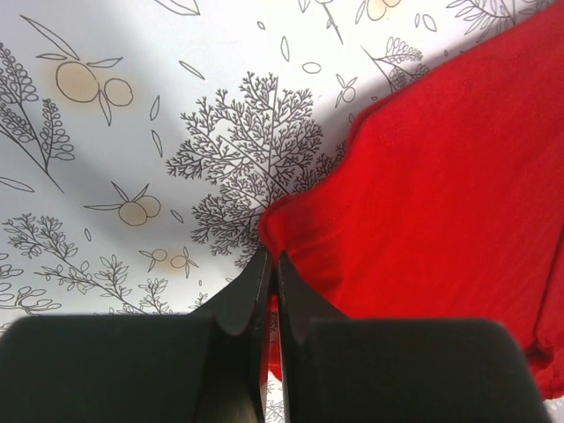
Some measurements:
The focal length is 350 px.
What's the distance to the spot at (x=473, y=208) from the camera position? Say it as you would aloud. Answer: two hundred millimetres
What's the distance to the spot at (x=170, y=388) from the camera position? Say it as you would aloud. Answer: twenty-nine millimetres
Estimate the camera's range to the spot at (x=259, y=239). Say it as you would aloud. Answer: one hundred fifty-six millimetres
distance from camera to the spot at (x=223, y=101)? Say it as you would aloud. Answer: one hundred seventeen millimetres
